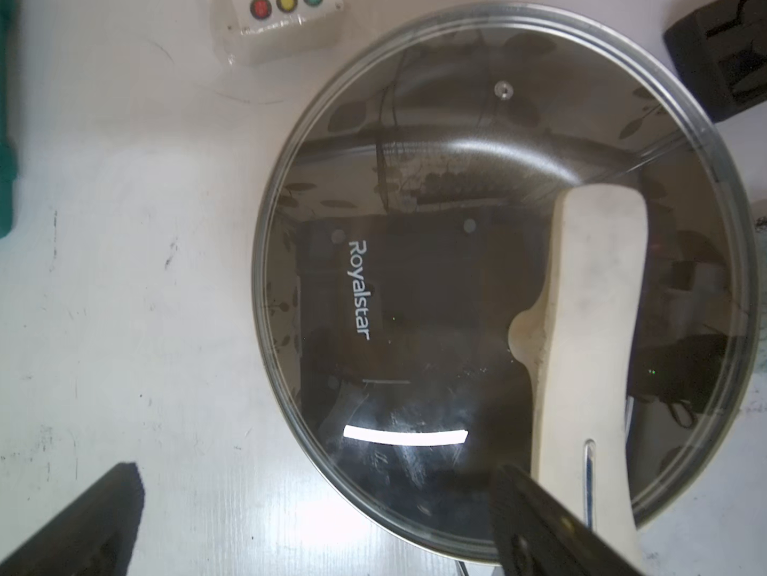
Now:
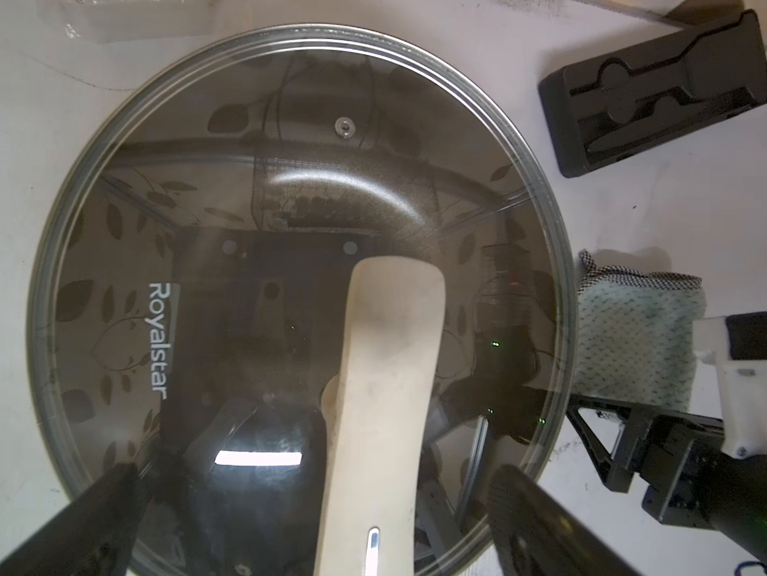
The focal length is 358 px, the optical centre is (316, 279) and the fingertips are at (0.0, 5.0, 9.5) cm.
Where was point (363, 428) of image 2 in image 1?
[575, 343]
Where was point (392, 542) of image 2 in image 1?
[607, 454]
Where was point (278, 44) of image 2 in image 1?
[423, 32]
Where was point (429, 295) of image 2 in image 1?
[632, 215]
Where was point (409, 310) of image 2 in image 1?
[615, 229]
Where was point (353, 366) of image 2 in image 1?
[564, 284]
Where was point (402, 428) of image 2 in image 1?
[613, 343]
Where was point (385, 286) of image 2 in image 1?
[592, 209]
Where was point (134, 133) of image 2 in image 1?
[309, 132]
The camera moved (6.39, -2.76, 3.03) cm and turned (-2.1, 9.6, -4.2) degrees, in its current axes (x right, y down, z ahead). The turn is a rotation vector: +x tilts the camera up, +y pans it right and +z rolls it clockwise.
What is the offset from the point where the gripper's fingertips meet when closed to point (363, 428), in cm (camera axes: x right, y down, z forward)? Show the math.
Match in image 1: (575, 343)
Lens distortion: small
Without the rotation = (575, 343) rotated by (2.1, -9.6, 4.2) degrees = (487, 339)
Disparity in x = 487 - 363 = 124 px
Pixels from centre = 487 - 316 = 171 px
Depth = (focal length × move right - pixels from centre × move ahead) / disparity = (358 × 6.39 - 171 × 3.03) / 124 = (2287.62 - 518.13) / 124 = 1769.49 / 124 = 14.3 cm
Right of the camera ≈ 1.9 cm
Down from the camera ≈ 5.6 cm
Offset = (right, down, depth) - fingertips = (1.9, 5.6, 14.3) - (0.0, 5.0, 9.5) = (1.9, 0.6, 4.8) cm
Between the fingers? no
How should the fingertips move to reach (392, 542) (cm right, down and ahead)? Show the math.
Match in image 1: (607, 454)
Lens distortion: small
Without the rotation = (607, 454) rotated by (2.1, -9.6, 4.2) degrees = (504, 437)
Disparity in x = 504 - 392 = 112 px
Pixels from centre = 504 - 316 = 188 px
Depth = (focal length × move right - pixels from centre × move ahead) / disparity = (358 × 6.39 - 188 × 3.03) / 112 = (2287.62 - 569.64) / 112 = 1717.98 / 112 = 15.3 cm
Right of the camera ≈ 3.3 cm
Down from the camera ≈ 10.5 cm
Offset = (right, down, depth) - fingertips = (3.3, 10.5, 15.3) - (0.0, 5.0, 9.5) = (3.3, 5.5, 5.8) cm
Between the fingers? no
